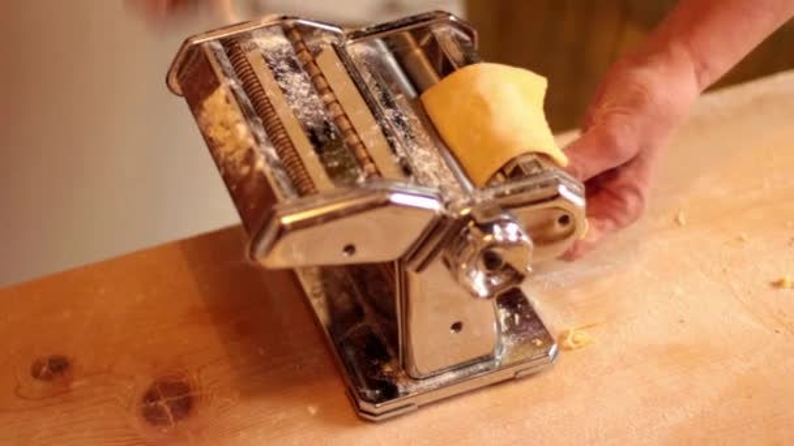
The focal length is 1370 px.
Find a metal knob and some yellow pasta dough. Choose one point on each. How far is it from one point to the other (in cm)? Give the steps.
Metal knob: at (490, 253), depth ~ 63.0 cm
Yellow pasta dough: at (491, 118), depth ~ 67.7 cm
Difference across the image ~ 6.6 cm
Depth difference = 67.7 - 63.0 = 4.7 cm
Total distance = sqrt(difference across the image**2 + depth difference**2) = sqrt(6.6**2 + 4.7**2) = 8.1 cm
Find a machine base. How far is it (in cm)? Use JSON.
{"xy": [376, 342], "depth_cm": 72.7}
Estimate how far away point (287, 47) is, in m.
0.699
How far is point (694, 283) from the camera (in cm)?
76.9
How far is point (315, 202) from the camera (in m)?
0.605
